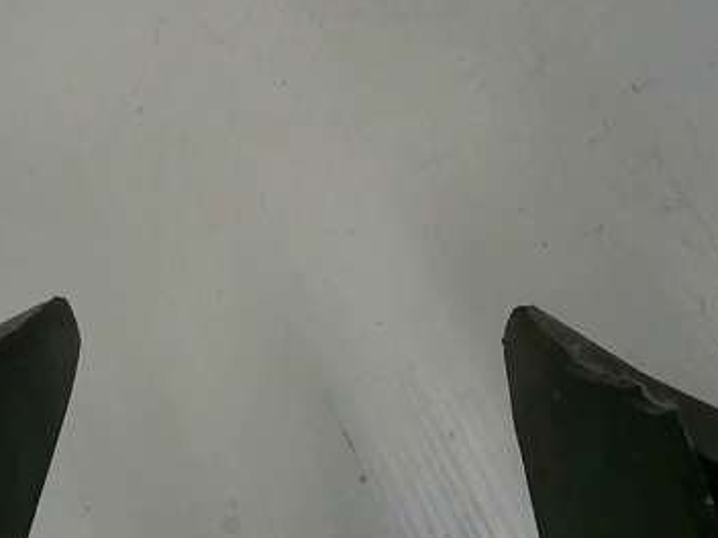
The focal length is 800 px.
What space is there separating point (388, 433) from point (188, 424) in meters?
0.082

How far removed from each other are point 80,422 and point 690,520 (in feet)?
0.955

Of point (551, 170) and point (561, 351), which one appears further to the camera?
point (551, 170)

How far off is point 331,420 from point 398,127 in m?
0.107

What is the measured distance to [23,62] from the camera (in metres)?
0.382

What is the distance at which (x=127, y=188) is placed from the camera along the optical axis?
33.9 cm

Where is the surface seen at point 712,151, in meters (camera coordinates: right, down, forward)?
(0.107, -0.036, 0.243)

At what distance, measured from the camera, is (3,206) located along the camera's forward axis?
37.0 centimetres

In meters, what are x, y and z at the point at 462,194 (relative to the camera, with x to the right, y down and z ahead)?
(0.035, -0.026, 0.275)

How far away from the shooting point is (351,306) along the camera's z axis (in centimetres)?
28.5

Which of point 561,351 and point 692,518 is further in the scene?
point 561,351

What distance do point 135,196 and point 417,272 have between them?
0.437 feet

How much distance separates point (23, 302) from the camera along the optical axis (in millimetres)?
353

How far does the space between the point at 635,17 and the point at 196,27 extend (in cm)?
18.0

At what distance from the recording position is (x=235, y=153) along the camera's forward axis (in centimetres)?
31.8

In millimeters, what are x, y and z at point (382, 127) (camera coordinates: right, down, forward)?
(8, -52, 292)

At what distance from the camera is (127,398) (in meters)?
0.319

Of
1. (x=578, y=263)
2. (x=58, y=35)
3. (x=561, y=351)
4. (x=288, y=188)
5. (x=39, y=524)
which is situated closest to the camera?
(x=561, y=351)

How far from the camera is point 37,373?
12.8cm

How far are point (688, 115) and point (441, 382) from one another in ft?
0.375

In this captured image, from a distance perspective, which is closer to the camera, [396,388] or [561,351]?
[561,351]

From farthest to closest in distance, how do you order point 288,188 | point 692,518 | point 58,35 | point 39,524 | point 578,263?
point 58,35
point 39,524
point 288,188
point 578,263
point 692,518

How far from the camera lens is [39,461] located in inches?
5.13
